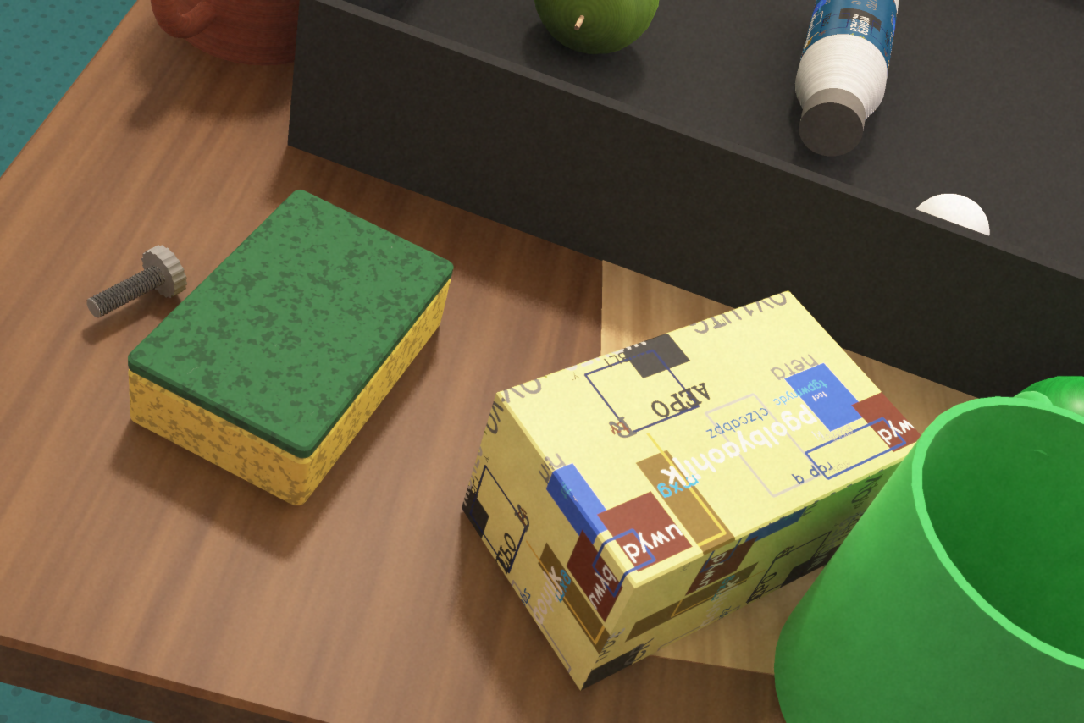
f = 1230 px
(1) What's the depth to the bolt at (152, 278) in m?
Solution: ~0.447m
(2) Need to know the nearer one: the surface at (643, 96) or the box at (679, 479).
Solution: the box at (679, 479)
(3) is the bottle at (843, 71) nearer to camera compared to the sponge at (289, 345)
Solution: no
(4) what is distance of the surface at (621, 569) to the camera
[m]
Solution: ~0.345m
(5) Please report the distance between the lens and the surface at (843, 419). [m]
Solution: ~0.402m
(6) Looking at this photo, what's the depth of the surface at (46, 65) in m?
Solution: ~1.620m
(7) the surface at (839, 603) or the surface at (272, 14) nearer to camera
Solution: the surface at (839, 603)
